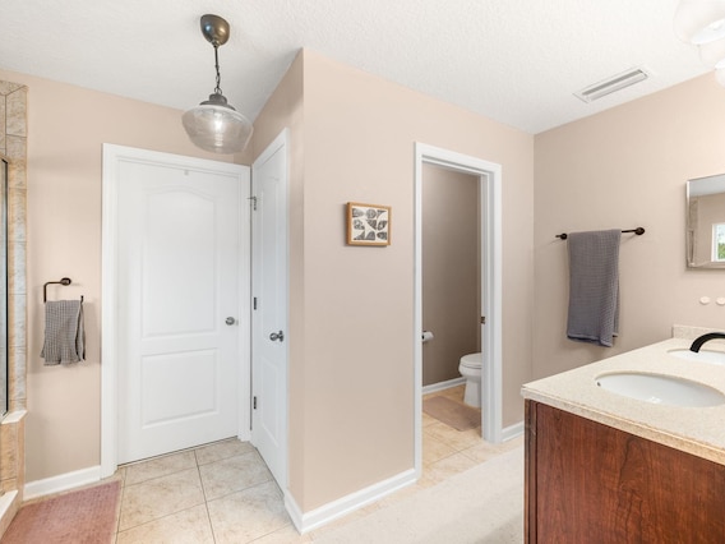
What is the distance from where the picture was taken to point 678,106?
6.79 feet

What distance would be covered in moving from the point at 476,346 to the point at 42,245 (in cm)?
397

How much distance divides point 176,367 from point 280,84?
80.4 inches

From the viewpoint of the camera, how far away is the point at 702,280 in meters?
1.99

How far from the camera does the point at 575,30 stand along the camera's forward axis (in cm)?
160

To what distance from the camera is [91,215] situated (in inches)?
80.4

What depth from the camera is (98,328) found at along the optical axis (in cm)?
207

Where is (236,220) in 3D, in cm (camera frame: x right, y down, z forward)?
(-98, -40, 255)

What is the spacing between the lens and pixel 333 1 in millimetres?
1393

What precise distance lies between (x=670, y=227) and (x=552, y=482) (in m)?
1.95

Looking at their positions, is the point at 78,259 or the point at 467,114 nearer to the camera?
the point at 78,259

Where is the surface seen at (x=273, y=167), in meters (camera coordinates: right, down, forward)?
(-0.57, -0.66, 2.09)

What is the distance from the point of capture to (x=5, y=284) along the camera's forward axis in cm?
181

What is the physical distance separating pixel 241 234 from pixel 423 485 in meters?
2.13

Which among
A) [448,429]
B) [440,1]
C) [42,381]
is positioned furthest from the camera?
[448,429]

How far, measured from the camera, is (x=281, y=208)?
1948 mm

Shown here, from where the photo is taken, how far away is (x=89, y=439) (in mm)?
2037

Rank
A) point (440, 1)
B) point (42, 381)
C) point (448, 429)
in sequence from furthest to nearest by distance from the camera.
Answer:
point (448, 429)
point (42, 381)
point (440, 1)

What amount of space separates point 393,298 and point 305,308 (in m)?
0.57

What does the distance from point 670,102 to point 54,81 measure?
3.76 meters

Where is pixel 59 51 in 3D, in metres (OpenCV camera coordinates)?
(-1.58, -1.14, 1.69)

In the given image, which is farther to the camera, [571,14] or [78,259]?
[78,259]
